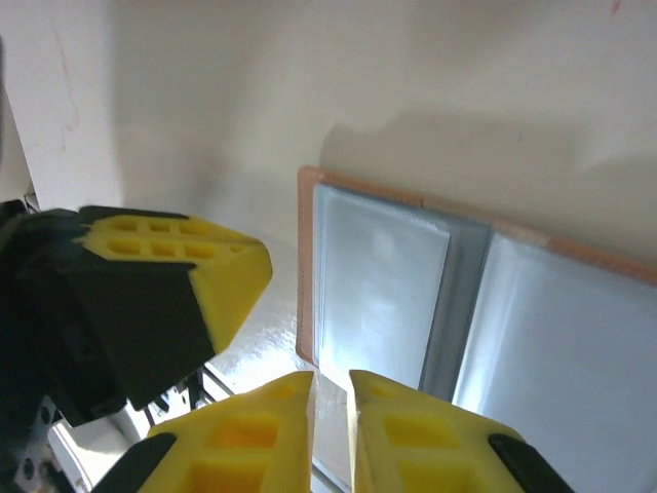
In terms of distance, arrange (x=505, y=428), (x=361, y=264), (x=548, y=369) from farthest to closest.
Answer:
(x=361, y=264)
(x=548, y=369)
(x=505, y=428)

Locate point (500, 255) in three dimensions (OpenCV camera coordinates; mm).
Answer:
(54, 3, 124)

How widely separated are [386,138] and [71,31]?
285 millimetres

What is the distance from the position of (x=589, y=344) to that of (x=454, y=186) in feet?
0.201

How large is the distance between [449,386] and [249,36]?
16.7 centimetres

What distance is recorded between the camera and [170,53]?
21.9cm

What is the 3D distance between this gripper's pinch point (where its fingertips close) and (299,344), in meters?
0.132

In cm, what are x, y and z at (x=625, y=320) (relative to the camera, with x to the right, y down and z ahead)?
(7.9, 2.0, 10.6)

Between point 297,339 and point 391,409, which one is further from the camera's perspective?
point 297,339

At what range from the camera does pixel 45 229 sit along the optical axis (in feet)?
0.441

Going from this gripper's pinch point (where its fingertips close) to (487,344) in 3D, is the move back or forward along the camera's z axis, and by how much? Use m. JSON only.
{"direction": "forward", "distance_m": 0.041}

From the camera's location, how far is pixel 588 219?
0.362 ft

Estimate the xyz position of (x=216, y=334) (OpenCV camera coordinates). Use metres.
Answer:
(-0.038, 0.030, 0.139)

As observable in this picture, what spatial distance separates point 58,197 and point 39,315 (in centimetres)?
40.7

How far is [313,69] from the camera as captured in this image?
15.7cm

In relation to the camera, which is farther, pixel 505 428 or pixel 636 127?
pixel 636 127

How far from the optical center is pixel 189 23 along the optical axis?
0.200 metres

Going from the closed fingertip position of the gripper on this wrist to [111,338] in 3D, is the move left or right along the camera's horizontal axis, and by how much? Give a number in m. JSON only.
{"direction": "left", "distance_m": 0.068}

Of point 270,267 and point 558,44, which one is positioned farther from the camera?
point 270,267

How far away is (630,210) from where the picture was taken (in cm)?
10.3

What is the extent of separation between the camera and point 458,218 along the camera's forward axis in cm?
13.4

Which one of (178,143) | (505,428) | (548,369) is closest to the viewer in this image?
(505,428)

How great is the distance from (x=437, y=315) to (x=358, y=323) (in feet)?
0.126

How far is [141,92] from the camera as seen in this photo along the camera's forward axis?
10.02 inches

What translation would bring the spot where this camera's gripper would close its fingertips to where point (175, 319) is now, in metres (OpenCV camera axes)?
(-0.051, -0.010, 0.037)

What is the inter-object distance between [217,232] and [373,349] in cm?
8.0

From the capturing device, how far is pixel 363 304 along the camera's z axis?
0.541 feet
